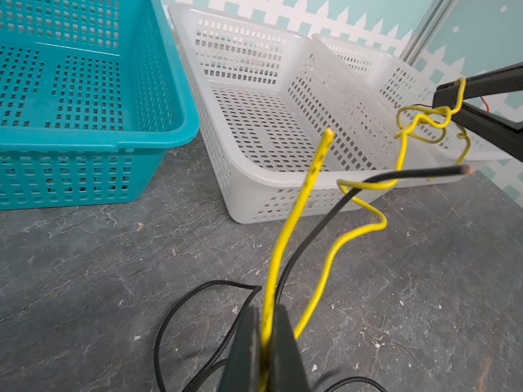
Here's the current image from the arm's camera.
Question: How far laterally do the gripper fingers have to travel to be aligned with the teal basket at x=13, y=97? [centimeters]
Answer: Estimate: 27.8 centimeters left.

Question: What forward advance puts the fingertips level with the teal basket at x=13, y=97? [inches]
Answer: Estimated 10.6 inches.

